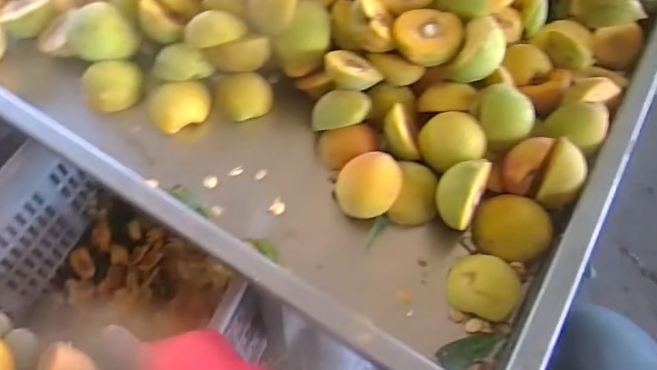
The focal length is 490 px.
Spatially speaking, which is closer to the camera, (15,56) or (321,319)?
(321,319)

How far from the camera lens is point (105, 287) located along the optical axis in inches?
30.48

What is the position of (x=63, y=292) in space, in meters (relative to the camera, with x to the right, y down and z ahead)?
(-0.413, 0.167, 0.761)

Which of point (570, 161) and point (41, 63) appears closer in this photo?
point (570, 161)

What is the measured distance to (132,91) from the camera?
0.52 meters

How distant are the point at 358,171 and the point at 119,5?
322 mm

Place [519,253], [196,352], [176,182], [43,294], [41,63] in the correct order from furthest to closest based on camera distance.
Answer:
[43,294] > [41,63] > [176,182] > [519,253] > [196,352]

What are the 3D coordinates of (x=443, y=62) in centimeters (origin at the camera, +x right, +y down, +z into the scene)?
(11.3, -12.0, 47.8)

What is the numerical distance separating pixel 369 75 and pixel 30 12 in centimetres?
39.3

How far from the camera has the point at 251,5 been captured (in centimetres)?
49.2

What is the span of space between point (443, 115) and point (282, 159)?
167 millimetres

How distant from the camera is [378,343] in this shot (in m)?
0.35

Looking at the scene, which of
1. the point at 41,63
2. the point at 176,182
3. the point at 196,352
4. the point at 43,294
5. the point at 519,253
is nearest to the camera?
the point at 196,352

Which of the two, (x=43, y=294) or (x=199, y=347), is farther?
(x=43, y=294)

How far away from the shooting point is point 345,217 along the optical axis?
460 mm

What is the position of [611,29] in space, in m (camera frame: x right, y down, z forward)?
(0.317, -0.174, 0.546)

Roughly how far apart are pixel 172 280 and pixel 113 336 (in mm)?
447

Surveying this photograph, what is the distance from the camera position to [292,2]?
1.550 feet

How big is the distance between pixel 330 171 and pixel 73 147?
23.5 centimetres

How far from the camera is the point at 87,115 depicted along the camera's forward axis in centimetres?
52.0

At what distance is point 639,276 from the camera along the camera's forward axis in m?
0.84

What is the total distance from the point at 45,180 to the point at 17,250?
10.3cm

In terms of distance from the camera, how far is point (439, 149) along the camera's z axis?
46.0 cm
